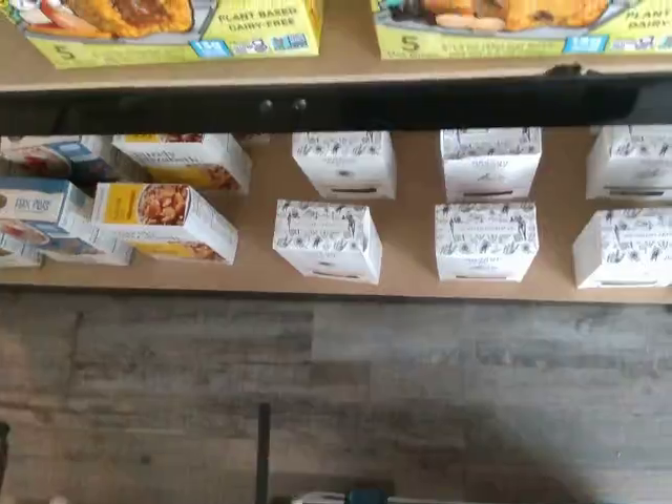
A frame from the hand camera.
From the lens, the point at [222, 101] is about 368 millimetres away.
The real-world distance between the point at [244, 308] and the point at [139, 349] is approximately 196 millimetres.
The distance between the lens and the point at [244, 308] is 1081 millimetres.
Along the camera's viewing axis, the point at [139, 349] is 1095 millimetres out.
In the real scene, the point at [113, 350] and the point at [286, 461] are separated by 361 millimetres, point to point.
